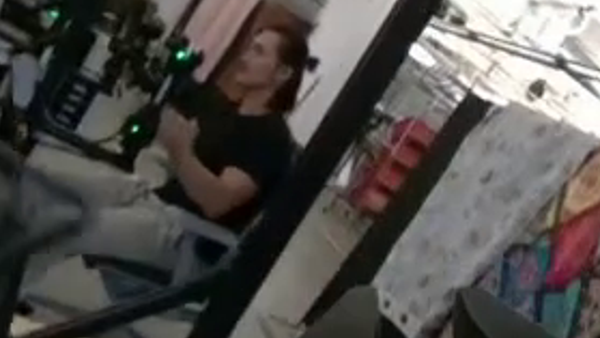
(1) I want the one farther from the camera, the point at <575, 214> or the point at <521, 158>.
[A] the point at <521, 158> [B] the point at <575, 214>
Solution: A
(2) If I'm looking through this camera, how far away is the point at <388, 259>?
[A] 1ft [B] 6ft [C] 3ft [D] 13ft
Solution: D
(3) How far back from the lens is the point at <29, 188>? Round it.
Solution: 1ft
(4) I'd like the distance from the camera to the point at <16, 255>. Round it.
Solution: 1ft
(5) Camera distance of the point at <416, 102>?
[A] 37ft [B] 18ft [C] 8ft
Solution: B
